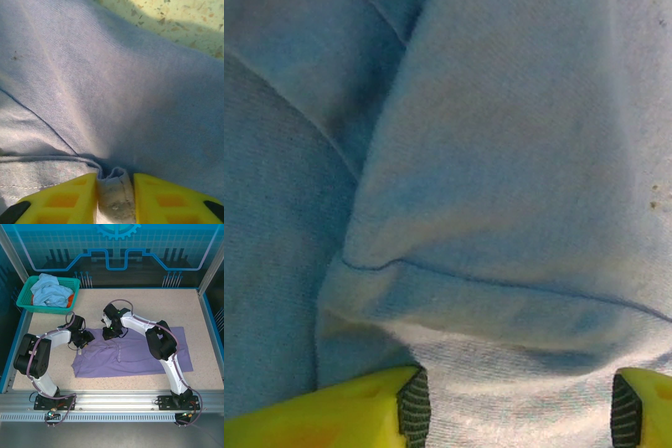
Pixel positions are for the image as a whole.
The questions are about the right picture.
What's the sideways correction so the jaws line up with the cloth located at [585, 165]? (Unit: m) Count right as positive.

0.012

From the wrist camera's point of view, how high or low is the cloth located at [585, 165] relative to the gripper's aim? (Unit: m) Use signs: + is down.

-0.040

Checking: how far is the cloth located at [585, 165] from my camera right now? (Unit: m)

0.090

